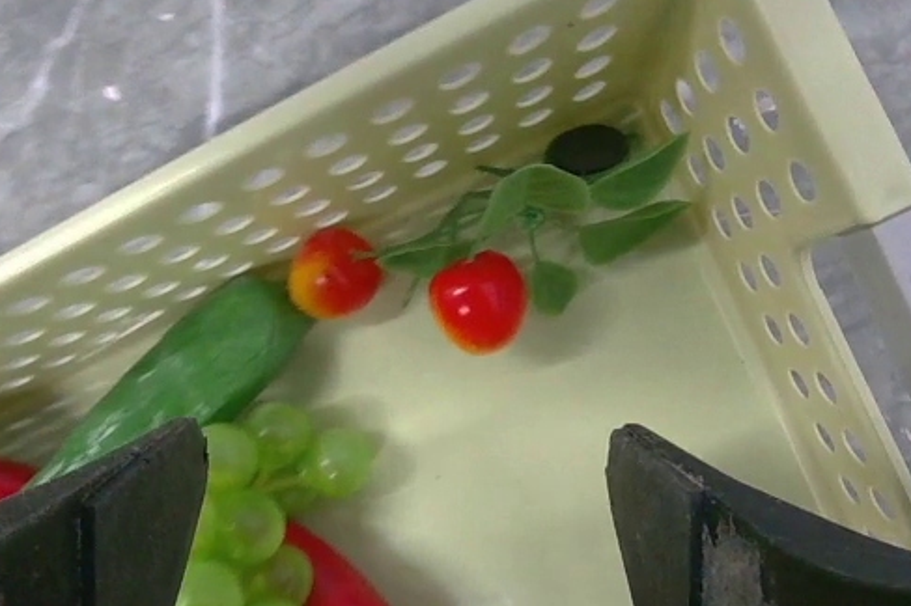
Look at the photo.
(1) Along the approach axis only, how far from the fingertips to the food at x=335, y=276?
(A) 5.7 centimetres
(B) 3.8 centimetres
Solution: A
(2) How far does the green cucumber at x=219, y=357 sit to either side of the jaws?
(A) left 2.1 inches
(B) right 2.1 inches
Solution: A
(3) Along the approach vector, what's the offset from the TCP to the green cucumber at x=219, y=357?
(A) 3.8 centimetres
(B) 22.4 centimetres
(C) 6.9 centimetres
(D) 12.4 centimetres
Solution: A
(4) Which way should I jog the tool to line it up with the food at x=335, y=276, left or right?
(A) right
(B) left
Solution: B
